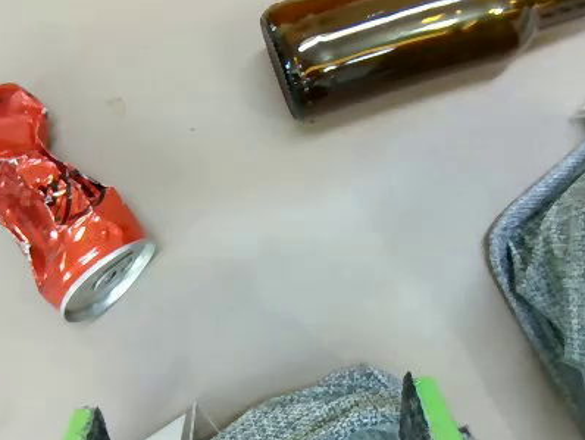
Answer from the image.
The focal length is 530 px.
Operator: Is the red can at (44,215) further back in the scene than the spot at (187,206)? Answer yes or no.
Robot: no
Operator: In terms of distance from the camera, does the spot at (58,277) exceed the spot at (387,414)? Answer yes or no.
Robot: yes
Operator: Would you say the spot at (503,412) lies more than 0.56 meters from where the camera is? Answer yes or no.
Robot: no
Operator: How far are the red can at (44,215) and the spot at (387,414) from each other? No need to be exact.
Robot: 0.16 meters
Operator: distance camera the spot at (469,41)
No need to be exact.
Robot: 0.22 meters
Operator: Estimate the camera's range to the spot at (485,172). No need to be exact.
Robot: 0.25 meters
